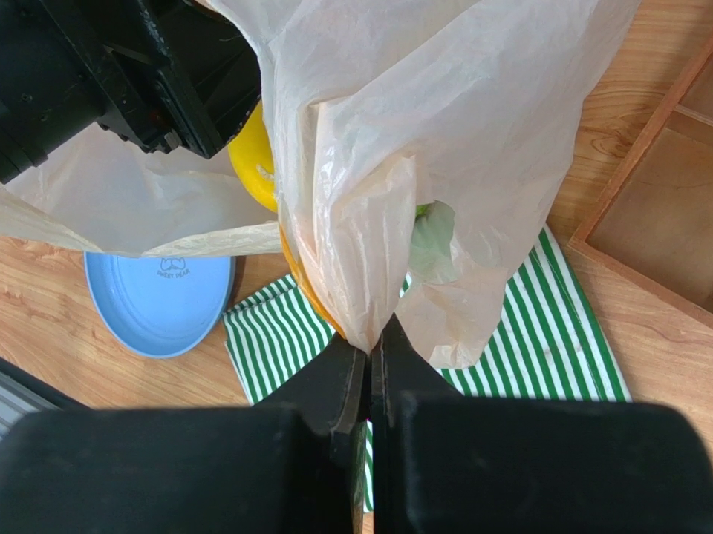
Let me know whether the wooden tray at (680, 223) is farther from the camera than 51cm. Return a boolean.
False
Is the surface at (315, 382) less than 4cm out from the lens? Return a boolean.
False
Find the depth of the surface at (390, 116). Give it in centimetres.
11cm.
